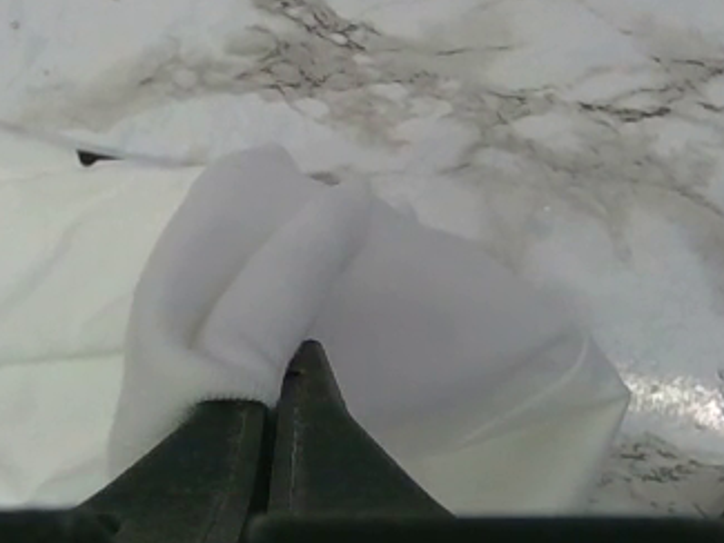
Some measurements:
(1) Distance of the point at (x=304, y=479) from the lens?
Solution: Approximately 0.087 m
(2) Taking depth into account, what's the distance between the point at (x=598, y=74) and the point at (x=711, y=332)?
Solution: Approximately 0.098 m
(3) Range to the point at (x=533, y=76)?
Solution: Approximately 0.320 m
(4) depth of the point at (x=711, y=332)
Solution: Approximately 0.298 m
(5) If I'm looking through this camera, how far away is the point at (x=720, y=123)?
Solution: Approximately 0.307 m
